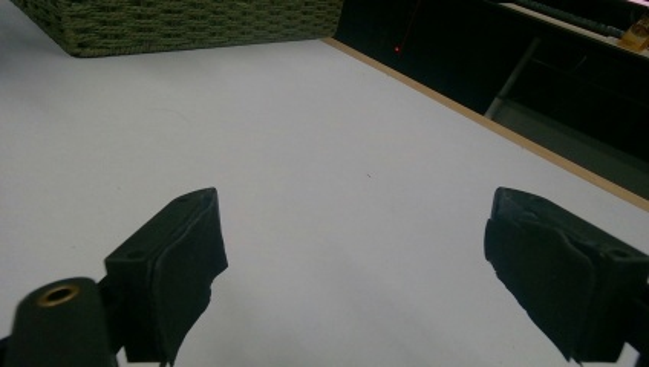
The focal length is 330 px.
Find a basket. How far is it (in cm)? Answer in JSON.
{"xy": [95, 28], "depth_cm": 29.2}
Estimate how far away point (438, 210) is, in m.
0.258
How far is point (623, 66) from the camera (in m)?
0.862
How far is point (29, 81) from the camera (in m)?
0.250
